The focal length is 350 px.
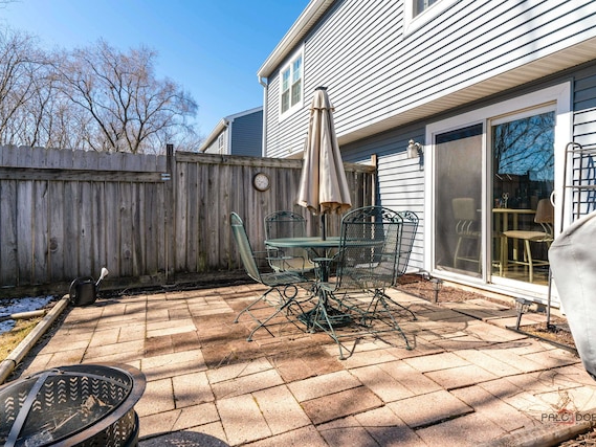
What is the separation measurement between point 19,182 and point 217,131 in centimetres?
1296

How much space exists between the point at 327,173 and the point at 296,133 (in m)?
5.18

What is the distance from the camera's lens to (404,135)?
18.1 feet

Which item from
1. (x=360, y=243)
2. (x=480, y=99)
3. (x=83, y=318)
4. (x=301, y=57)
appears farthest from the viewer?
(x=301, y=57)

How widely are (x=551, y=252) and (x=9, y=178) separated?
5.00 m

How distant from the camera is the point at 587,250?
1235 mm

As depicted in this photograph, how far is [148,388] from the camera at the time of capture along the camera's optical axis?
78.9 inches

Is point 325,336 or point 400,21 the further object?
point 400,21

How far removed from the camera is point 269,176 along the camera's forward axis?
5.39m

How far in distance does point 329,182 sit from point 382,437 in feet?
7.53

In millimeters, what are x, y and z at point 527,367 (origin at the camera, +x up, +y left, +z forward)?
(-910, -1445, 2196)

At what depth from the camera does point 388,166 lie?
5928 mm

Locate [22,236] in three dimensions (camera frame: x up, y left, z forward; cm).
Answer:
(-14, 313, 411)

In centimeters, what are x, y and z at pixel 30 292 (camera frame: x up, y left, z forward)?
(-79, 306, 415)

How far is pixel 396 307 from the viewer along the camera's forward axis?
3672mm

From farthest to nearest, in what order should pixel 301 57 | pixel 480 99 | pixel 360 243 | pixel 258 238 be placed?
1. pixel 301 57
2. pixel 258 238
3. pixel 480 99
4. pixel 360 243

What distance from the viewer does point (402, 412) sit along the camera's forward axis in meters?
1.70

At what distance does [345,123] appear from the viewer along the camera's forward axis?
20.9 ft

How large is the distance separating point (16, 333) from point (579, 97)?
5.35 meters

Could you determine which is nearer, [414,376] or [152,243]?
[414,376]

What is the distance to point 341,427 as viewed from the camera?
1594 mm

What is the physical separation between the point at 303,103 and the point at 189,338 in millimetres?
6423
